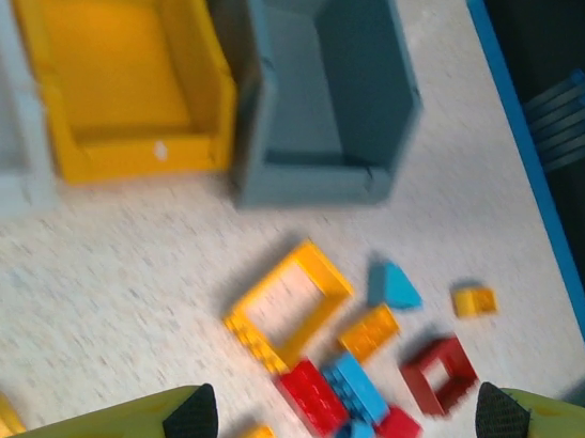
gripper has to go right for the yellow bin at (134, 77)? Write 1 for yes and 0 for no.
0
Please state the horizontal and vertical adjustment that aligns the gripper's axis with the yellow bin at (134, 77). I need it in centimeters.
left by 18.2cm / up by 4.9cm
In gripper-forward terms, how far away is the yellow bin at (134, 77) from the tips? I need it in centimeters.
about 30.6cm
